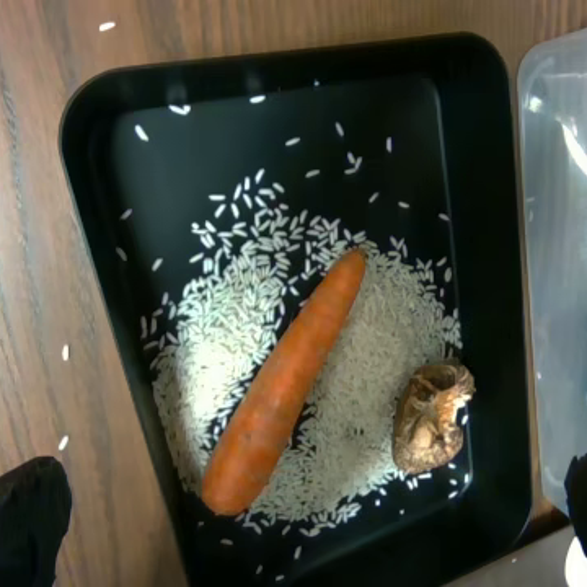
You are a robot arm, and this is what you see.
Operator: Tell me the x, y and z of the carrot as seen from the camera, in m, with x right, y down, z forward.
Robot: [-0.029, 0.064, 0.231]
